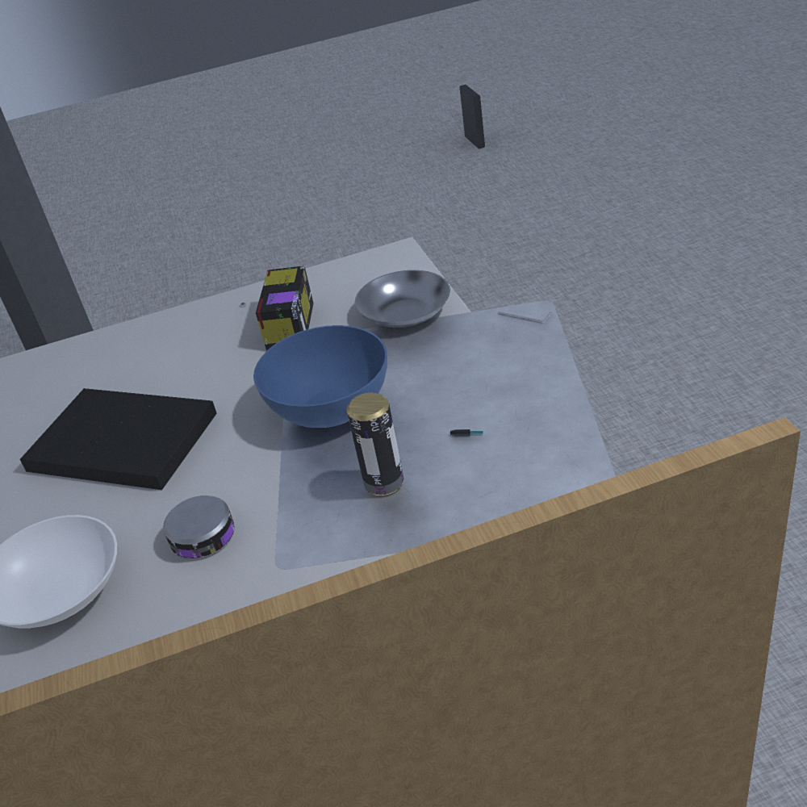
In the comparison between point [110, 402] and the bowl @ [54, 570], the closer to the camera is the bowl @ [54, 570].
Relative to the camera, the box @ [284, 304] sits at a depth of 4.9 feet.
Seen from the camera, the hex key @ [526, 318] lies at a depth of 4.9 feet.
